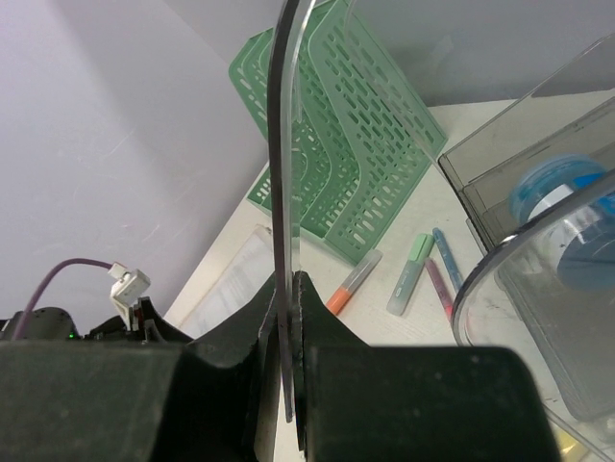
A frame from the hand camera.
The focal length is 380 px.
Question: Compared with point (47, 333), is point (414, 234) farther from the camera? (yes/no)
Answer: yes

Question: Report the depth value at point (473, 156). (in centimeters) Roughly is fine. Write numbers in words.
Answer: fifty-four centimetres

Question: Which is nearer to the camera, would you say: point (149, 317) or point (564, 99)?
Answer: point (564, 99)

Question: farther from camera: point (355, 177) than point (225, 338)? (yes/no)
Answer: yes

